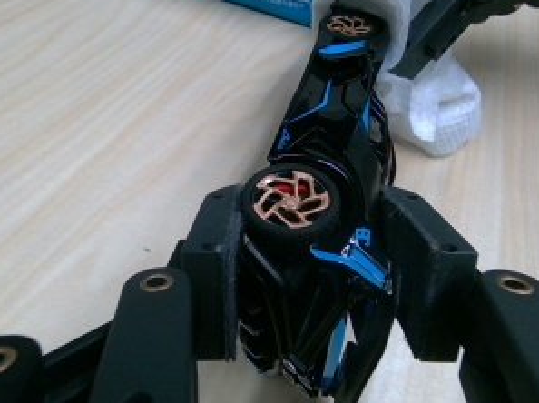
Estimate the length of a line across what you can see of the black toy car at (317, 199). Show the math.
Physical size ≈ 3.5 cm
Edges: (242, 196), (378, 202)
Size in pixels = √((378 − 242)² + (202 − 196)²) = 136 px
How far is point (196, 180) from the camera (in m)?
0.179
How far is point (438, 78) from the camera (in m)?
0.212
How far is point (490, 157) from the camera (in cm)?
21.7
